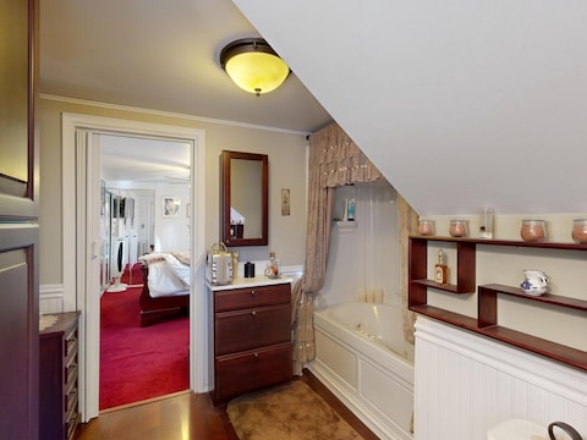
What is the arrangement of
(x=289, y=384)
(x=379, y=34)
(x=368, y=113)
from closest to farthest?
1. (x=379, y=34)
2. (x=368, y=113)
3. (x=289, y=384)

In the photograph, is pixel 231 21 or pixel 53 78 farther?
pixel 53 78

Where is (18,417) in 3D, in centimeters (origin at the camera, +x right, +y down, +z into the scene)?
(-67, 48, 75)

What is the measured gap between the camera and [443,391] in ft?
4.79

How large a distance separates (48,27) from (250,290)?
6.30 ft

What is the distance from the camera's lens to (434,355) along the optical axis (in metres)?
1.52

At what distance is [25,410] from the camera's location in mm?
787

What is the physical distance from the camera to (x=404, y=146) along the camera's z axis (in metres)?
1.28

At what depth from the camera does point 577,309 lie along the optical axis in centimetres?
105

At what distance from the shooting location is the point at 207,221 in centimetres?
266

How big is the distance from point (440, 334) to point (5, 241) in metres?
1.65

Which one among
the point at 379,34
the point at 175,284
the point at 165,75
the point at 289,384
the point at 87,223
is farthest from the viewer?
the point at 175,284

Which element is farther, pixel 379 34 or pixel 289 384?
pixel 289 384

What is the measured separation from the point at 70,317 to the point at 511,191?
260 centimetres

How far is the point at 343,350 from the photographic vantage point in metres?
2.49

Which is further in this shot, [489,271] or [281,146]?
[281,146]

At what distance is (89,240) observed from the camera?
229cm

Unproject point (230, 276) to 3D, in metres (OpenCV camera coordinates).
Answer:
(-0.50, 0.45, 2.44)

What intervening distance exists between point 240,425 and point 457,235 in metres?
1.92

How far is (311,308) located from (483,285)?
1791mm

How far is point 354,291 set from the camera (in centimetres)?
329

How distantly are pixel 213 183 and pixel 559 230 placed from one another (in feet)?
7.51

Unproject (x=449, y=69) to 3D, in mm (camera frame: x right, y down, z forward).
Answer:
(460, -447, 924)
